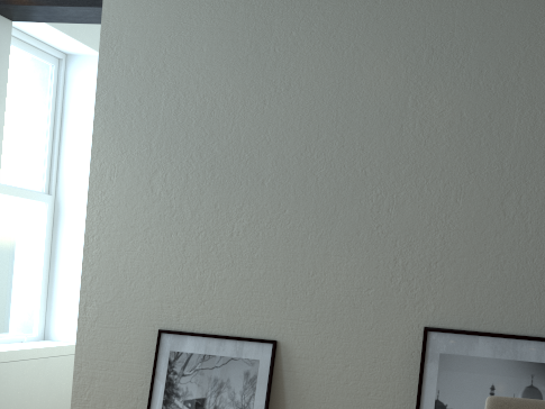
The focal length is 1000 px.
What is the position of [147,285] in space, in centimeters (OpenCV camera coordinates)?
(-71, 47, 575)

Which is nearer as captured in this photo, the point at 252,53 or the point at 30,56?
the point at 252,53

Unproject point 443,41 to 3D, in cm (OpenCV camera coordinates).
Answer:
(92, -88, 542)

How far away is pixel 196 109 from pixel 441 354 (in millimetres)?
1958

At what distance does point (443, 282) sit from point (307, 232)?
31.7 inches

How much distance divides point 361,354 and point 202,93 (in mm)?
1729

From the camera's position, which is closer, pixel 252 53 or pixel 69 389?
pixel 252 53

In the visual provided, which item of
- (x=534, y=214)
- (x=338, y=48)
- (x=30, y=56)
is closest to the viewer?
(x=534, y=214)

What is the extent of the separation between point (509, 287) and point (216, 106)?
76.0 inches

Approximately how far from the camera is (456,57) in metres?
5.40

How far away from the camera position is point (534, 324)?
5148 millimetres

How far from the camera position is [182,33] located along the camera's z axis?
230 inches

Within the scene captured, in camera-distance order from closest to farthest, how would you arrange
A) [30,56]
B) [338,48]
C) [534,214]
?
[534,214] → [338,48] → [30,56]

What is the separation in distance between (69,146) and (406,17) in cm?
368

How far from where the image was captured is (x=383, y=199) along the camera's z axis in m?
5.43

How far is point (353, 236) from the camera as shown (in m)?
5.46

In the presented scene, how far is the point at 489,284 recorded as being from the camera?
5232mm

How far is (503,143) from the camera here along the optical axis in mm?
5283

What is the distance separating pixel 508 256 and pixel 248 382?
1.58m

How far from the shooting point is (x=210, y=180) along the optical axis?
5.71 m

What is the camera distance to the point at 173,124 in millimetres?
5800

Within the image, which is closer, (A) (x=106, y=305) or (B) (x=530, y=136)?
(B) (x=530, y=136)

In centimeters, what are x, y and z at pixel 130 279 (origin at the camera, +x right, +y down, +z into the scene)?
(-81, 43, 579)
